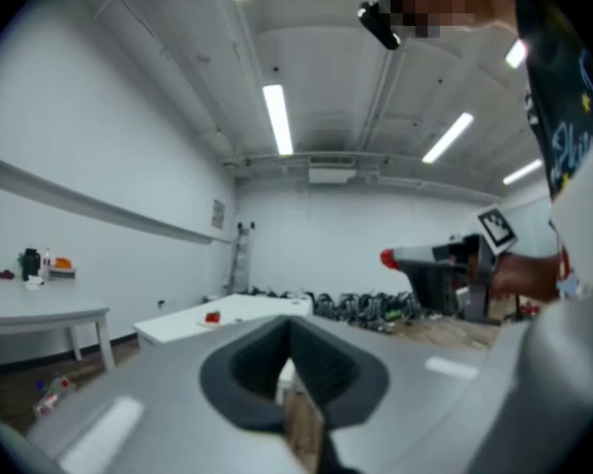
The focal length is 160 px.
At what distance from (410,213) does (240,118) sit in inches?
174.10

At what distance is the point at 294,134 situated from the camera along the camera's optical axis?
9.304ft

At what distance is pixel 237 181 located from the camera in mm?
3811

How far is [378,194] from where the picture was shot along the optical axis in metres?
3.709

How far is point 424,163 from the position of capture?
3513 millimetres

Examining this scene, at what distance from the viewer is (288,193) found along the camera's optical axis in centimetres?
380.9

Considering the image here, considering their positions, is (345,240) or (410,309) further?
(345,240)

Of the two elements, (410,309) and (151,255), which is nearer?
(151,255)

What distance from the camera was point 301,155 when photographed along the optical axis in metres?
3.249

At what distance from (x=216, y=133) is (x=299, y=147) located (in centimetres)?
179.8

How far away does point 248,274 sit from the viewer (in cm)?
347.0

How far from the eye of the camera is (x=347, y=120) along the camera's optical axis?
8.055ft

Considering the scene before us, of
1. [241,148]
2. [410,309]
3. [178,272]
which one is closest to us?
[178,272]

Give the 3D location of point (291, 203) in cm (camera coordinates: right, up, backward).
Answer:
(-11.1, 81.2, -375.4)

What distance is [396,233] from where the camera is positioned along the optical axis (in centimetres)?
350.9

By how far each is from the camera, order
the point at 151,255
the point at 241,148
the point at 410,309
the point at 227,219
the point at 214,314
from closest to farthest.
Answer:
the point at 214,314 < the point at 151,255 < the point at 410,309 < the point at 241,148 < the point at 227,219

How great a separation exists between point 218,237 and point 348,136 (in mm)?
3460

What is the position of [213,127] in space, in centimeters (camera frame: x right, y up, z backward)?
(-134.6, 180.7, -205.0)

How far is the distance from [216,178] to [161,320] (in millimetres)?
3042

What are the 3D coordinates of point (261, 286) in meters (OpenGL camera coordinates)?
(-0.788, -1.139, -3.410)

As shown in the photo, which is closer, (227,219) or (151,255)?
(151,255)

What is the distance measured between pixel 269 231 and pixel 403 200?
141.45 inches

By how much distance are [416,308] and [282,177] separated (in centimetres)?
406.2
